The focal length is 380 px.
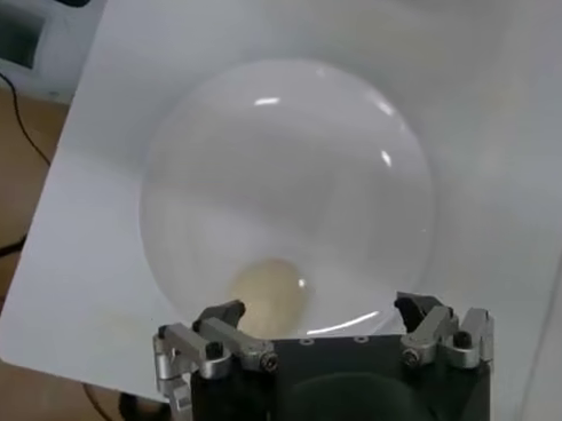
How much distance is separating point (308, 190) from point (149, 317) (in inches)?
8.62

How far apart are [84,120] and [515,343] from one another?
56.3 cm

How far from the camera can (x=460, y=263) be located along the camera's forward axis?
443 millimetres

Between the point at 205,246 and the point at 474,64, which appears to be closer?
the point at 205,246

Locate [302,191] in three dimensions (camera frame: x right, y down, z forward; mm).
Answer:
(25, -21, 421)

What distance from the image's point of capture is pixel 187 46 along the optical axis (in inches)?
16.28

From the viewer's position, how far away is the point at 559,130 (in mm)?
458

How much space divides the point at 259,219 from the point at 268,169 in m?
0.06

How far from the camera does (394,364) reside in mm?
145

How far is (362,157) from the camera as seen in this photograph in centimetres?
42.4

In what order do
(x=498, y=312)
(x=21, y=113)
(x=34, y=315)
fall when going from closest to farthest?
(x=34, y=315) < (x=498, y=312) < (x=21, y=113)

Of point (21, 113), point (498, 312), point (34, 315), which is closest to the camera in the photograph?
point (34, 315)

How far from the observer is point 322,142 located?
421 millimetres

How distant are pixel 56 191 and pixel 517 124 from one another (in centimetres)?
53.5

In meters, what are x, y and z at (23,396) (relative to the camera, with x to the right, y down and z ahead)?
(-0.723, 0.523, 1.079)

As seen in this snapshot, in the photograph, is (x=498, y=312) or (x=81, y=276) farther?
(x=498, y=312)

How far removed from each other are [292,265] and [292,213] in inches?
2.30

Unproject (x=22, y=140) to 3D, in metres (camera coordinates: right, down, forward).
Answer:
(-0.726, -0.197, 1.093)

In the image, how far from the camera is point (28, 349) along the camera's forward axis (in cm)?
39.3

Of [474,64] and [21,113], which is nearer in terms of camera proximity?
[474,64]

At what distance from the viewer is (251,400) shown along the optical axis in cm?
13.1

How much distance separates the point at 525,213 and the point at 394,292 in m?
0.20

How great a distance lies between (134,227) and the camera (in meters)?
0.41
